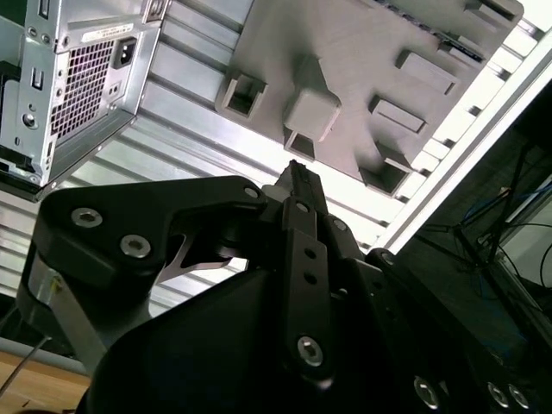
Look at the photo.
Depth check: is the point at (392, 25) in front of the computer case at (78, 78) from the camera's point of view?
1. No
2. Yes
1
